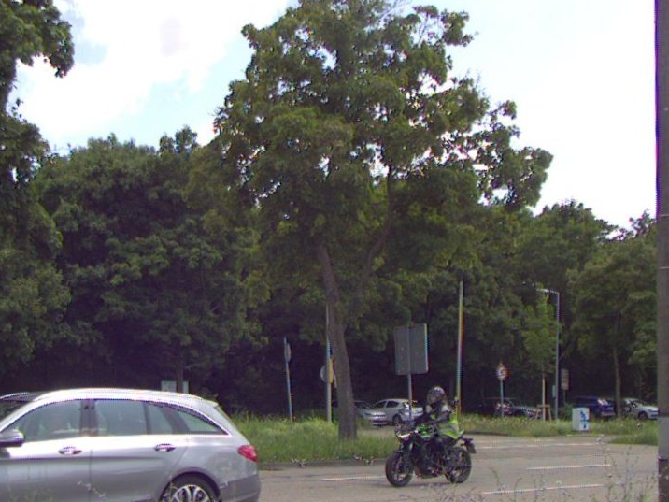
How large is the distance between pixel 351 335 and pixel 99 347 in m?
15.6

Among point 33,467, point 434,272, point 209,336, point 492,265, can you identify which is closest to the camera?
point 33,467

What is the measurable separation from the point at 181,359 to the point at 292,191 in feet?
87.4

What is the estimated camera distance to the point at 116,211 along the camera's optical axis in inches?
1752

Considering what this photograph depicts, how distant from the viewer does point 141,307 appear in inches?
1613

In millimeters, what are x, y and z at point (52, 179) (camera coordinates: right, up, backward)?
(-13518, 3448, -43399)

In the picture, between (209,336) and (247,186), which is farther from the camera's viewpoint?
(209,336)

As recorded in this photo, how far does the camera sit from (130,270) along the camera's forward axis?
40660 millimetres

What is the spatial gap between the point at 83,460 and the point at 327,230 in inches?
604

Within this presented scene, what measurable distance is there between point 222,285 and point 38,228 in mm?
22814

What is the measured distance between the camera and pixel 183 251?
41.0m

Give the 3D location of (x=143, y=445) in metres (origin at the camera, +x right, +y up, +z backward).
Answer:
(-1.75, -1.71, -8.25)

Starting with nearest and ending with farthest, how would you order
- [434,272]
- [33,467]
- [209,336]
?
[33,467], [209,336], [434,272]

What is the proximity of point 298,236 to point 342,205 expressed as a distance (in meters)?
3.91

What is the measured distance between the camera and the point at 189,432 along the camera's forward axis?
8726mm

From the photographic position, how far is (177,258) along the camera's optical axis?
47.2m

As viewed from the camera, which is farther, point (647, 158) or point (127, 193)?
point (127, 193)

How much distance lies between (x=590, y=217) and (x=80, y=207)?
1431 inches

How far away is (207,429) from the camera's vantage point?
996 centimetres

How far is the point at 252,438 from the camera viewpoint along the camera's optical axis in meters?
9.03

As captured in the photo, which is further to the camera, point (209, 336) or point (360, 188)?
point (209, 336)

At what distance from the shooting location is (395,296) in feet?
172

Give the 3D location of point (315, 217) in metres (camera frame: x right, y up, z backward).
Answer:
(-0.52, 0.73, -22.00)
